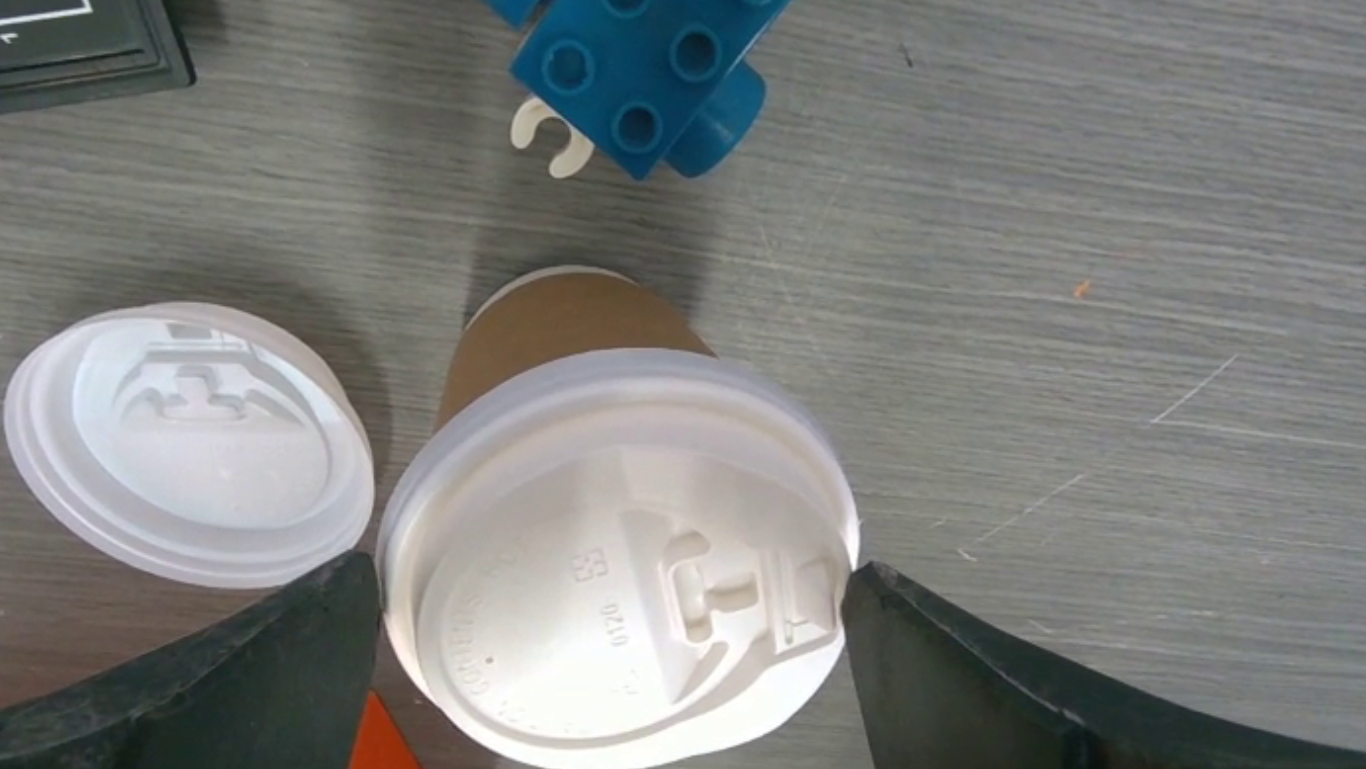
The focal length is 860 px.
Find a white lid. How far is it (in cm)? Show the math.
Position in the image: (178, 418)
Opposite edges: (8, 444), (368, 444)
Apparent span = 368 - 8 = 360 px
Actual span ≈ 9.0 cm
Depth = focal length · actual span / apparent span = 860 · 9.0 / 360 = 21.5 cm
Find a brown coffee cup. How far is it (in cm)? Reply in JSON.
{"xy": [570, 311], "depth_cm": 18.6}
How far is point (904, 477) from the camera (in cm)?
26.4
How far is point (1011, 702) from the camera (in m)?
0.09
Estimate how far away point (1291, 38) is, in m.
0.20
